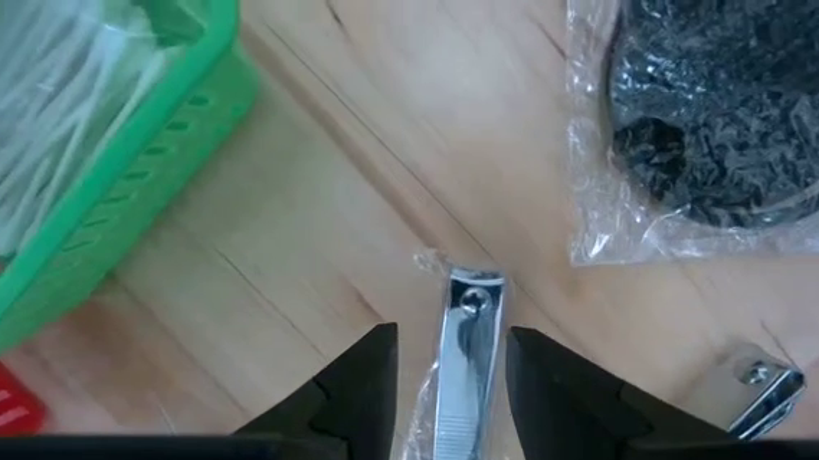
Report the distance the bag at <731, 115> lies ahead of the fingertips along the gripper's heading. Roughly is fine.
1 inch.

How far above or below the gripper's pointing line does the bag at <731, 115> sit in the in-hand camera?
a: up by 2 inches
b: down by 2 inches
a: up by 2 inches

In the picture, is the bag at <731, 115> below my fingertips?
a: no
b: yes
a: no

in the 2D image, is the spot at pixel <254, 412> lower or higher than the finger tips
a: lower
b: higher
a: lower

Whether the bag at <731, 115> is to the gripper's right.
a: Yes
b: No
a: Yes

